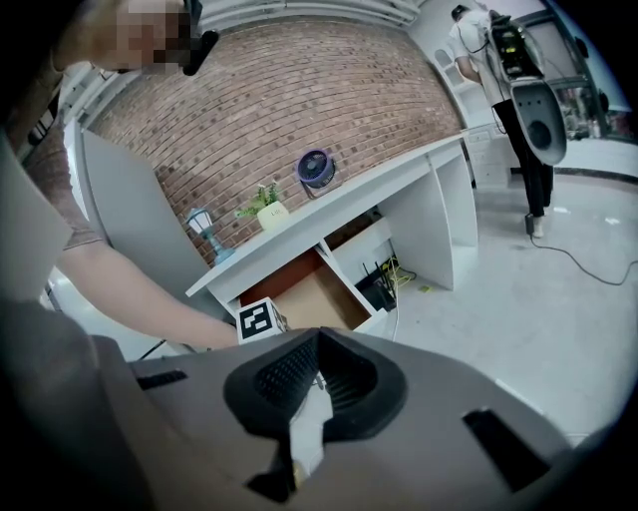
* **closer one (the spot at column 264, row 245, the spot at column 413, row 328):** The spot at column 264, row 245
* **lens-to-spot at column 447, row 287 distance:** 69.3 cm
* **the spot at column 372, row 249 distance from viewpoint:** 91.5 cm
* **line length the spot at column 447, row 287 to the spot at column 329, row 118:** 126.9 cm
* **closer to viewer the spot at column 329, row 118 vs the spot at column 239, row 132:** The spot at column 239, row 132
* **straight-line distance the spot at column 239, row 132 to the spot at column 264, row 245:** 82.2 cm
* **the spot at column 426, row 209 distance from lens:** 57.3 cm
